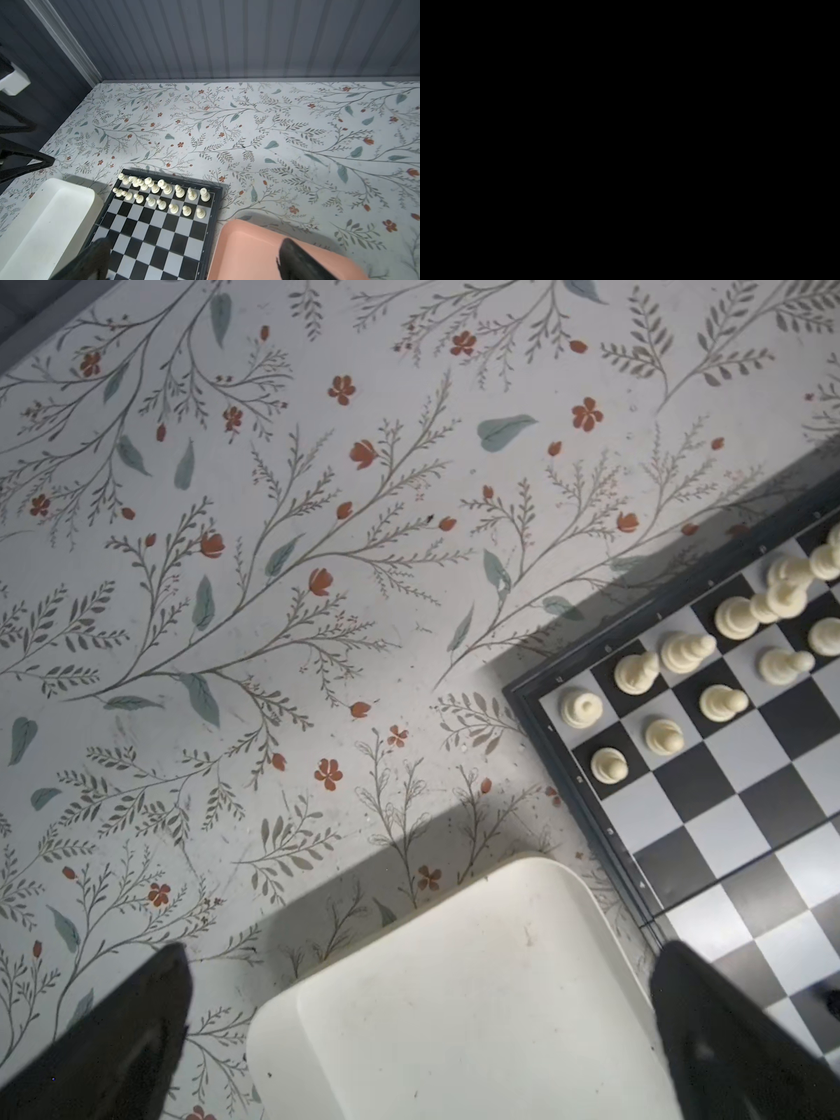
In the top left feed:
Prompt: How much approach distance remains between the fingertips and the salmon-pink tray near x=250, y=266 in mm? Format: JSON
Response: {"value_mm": 104}

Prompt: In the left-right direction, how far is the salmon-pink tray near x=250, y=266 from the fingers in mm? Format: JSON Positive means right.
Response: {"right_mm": 90}

